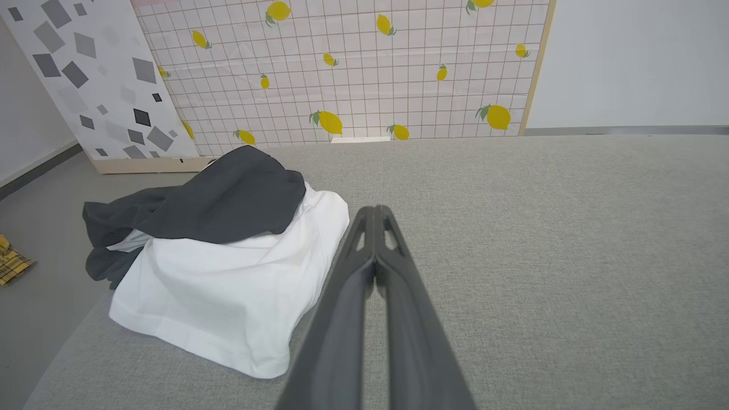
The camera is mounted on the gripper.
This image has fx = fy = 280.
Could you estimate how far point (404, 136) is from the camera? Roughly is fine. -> 99 cm
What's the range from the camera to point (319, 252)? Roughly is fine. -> 25 cm
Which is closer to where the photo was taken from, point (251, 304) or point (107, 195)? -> point (251, 304)
